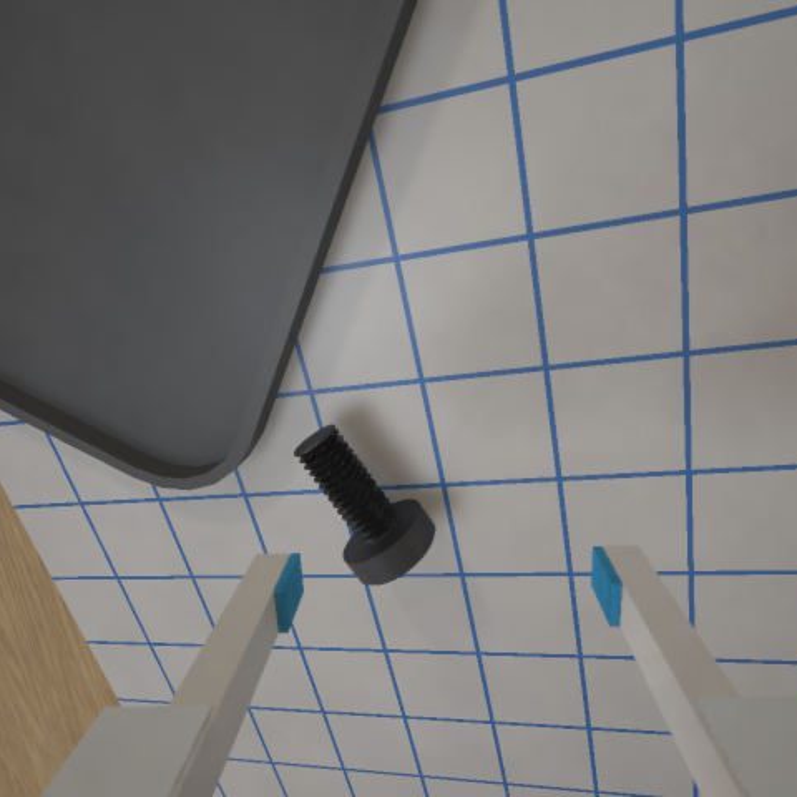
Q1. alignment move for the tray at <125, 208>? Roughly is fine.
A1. The alignment correction needed for the tray in the gripper frame is 121 mm to the left and 96 mm up.

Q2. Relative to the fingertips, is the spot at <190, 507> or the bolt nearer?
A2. Comparing the spot at <190, 507> with the bolt, the fingertips are nearer to the bolt.

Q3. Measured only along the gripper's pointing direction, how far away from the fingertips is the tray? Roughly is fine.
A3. The approach depth from the fingertips to the tray is about 92 mm.

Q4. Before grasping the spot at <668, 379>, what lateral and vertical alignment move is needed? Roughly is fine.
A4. Depth aside, aligning with the spot at <668, 379> needs a move of 80 mm to the right and 36 mm up.

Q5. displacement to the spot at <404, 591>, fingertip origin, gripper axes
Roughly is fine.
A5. The move that takes the tool tip to the spot at <404, 591>, in its own frame, is 17 mm to the left, 76 mm down and 104 mm forward.

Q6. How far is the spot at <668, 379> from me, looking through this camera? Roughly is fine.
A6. The photo places the spot at <668, 379> at a depth of 204 mm.

